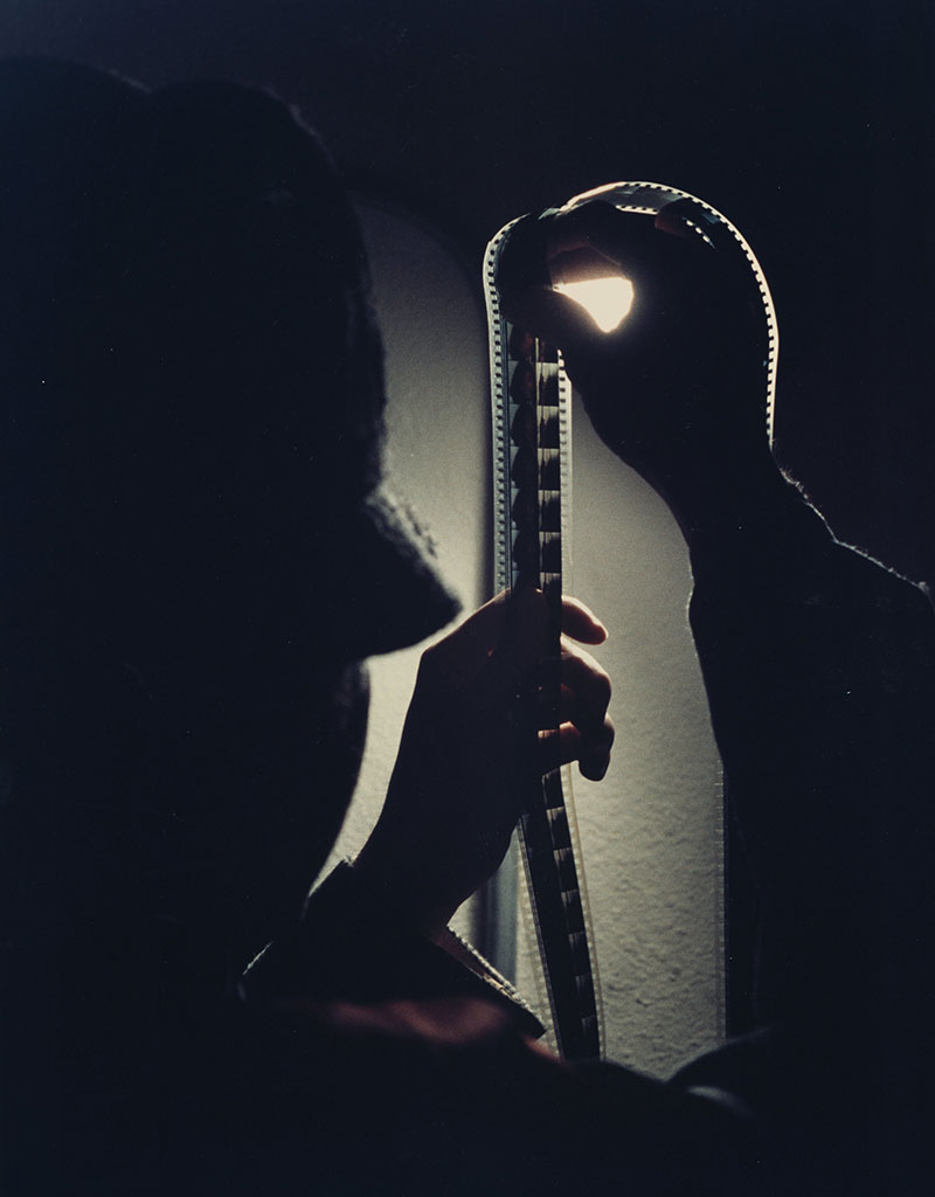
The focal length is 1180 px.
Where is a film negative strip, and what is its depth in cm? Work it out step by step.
Location: (544, 565)
Endpoints: (561, 1050), (597, 188)
Size in pixels = sqrt((597 - 561)^2 + (1050 - 188)^2) = 863 px
True size: about 38.0 cm
Depth = focal length * true size / size in pixels = 1180 * 38.0 / 863 = 52.0 cm
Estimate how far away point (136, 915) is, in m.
0.49
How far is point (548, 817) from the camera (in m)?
0.52
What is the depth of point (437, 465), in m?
0.51
